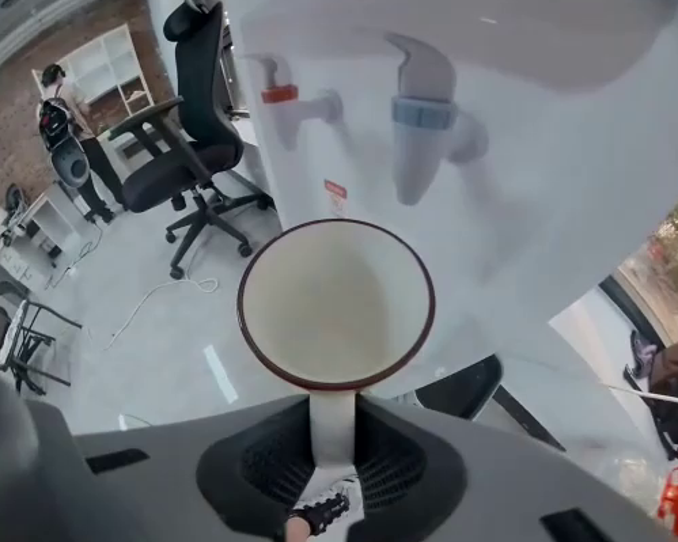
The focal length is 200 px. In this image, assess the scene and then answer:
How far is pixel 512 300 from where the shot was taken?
0.10 m

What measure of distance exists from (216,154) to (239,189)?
2.002 ft

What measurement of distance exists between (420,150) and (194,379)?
0.96 meters

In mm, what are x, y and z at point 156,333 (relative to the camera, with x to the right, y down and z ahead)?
(-870, 277, 759)

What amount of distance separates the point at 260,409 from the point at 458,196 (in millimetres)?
144

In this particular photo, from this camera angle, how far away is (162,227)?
4.000 ft

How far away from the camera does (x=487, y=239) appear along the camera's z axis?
9.9cm

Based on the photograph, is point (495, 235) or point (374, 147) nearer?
point (495, 235)

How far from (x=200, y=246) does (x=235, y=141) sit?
0.61m

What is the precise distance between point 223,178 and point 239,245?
2.788 ft

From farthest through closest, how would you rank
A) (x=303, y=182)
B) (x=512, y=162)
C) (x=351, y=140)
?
1. (x=303, y=182)
2. (x=351, y=140)
3. (x=512, y=162)

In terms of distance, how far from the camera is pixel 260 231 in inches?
43.11

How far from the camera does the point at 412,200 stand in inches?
3.48

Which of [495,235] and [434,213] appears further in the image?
[434,213]

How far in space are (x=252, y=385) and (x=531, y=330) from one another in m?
0.79

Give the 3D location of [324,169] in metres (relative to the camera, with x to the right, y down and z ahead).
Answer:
(-0.015, -0.099, 0.191)

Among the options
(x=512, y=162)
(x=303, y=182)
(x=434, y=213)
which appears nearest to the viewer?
(x=512, y=162)

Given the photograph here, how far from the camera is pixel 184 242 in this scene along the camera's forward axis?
90.5 cm

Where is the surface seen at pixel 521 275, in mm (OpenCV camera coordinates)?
(97, 0, 88)

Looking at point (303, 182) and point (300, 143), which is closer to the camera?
point (300, 143)

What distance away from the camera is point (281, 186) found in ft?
0.77

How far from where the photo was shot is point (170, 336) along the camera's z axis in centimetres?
75.1

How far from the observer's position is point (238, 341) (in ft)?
2.40
